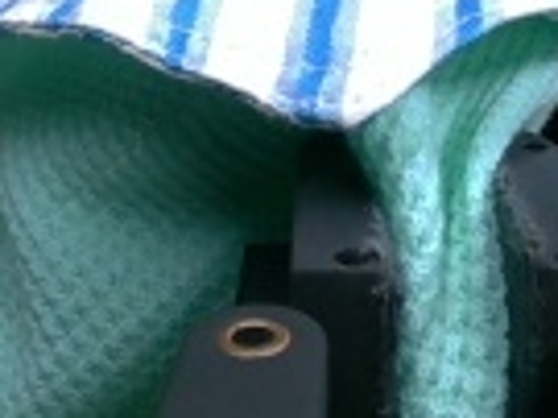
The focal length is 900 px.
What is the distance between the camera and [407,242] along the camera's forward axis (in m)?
0.087

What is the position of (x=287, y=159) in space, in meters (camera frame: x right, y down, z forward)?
(0.001, -0.006, 0.109)

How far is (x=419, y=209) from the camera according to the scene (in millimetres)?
89

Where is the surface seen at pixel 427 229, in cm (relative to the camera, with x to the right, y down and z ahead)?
(1.5, 0.2, 8.8)

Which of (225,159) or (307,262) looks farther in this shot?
(225,159)

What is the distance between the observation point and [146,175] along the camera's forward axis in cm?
10.9

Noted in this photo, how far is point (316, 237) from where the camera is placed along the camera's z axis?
0.271 feet

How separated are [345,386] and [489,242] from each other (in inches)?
0.87

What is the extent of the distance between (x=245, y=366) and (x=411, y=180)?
30mm

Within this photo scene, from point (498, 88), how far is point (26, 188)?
0.058 meters

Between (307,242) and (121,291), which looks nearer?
(307,242)

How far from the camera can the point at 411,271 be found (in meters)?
0.086

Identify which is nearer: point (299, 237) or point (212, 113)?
point (299, 237)

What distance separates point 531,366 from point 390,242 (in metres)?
0.018

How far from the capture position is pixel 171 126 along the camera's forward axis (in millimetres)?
110

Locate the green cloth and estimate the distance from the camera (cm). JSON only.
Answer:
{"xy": [68, 266], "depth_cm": 10.6}

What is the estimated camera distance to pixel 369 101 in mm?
84

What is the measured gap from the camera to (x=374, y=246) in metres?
0.082
